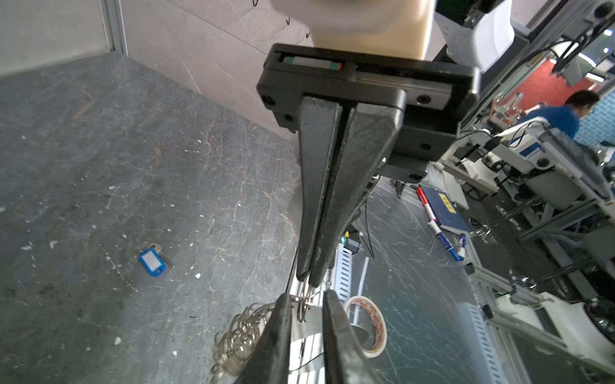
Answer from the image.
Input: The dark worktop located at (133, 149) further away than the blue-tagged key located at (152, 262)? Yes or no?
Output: Yes.
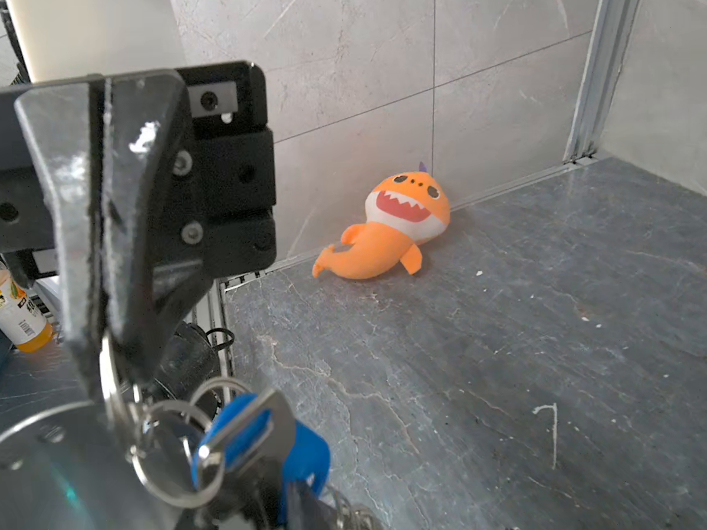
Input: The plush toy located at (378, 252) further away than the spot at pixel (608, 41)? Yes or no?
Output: No.
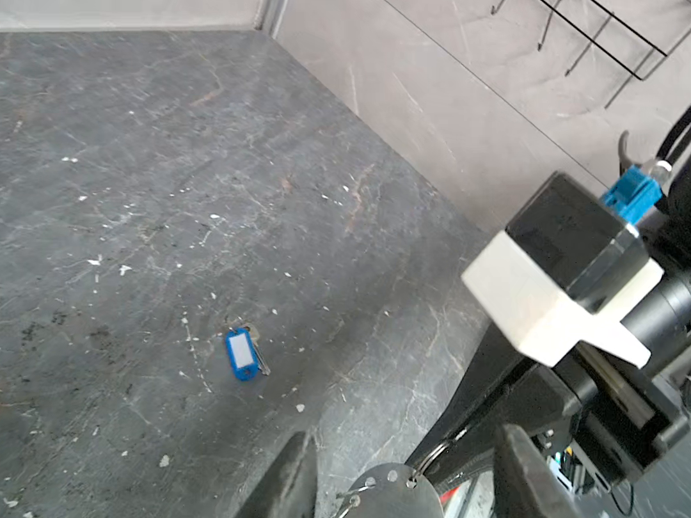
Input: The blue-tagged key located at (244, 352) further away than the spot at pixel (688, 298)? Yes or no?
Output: Yes.
